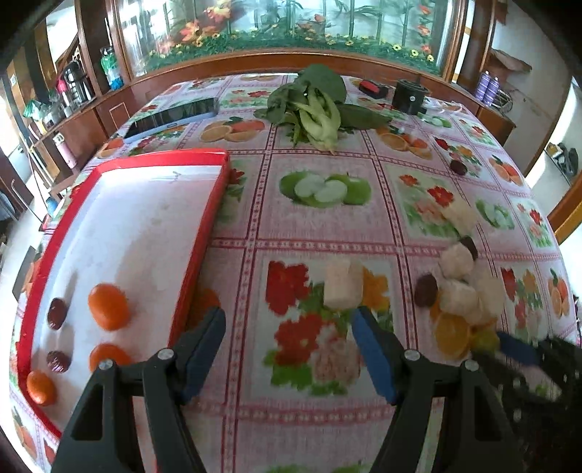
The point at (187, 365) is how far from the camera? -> approximately 6.7 cm
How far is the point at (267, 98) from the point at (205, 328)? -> approximately 36.8 cm
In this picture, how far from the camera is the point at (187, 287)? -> approximately 12.6 cm
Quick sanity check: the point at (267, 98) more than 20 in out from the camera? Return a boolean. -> false
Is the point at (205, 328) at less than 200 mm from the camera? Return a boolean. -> true
